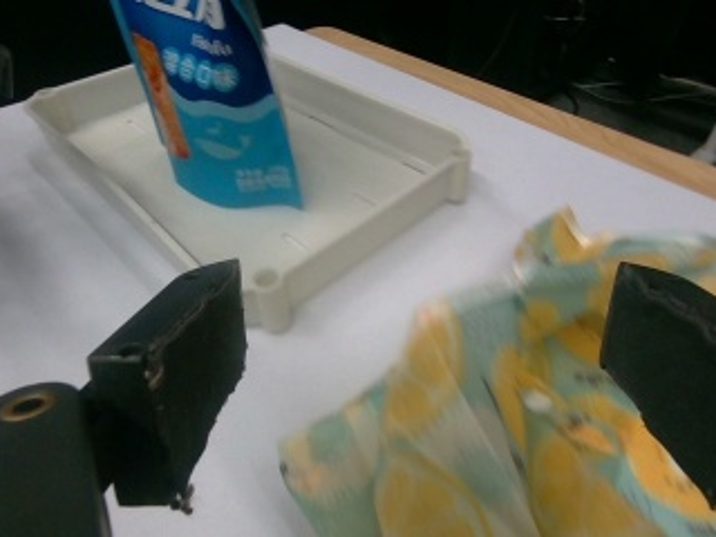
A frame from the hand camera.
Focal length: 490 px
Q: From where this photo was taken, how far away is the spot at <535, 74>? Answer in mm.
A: It's about 1684 mm away.
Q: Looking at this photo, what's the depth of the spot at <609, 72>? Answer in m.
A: Approximately 1.800 m.
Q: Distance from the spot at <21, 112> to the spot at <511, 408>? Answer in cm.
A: I get 52.4 cm.
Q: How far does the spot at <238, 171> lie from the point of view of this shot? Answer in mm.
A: Roughly 325 mm.
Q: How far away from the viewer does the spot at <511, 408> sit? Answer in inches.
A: About 6.0 in from the camera.
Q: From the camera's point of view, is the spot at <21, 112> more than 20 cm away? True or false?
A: true
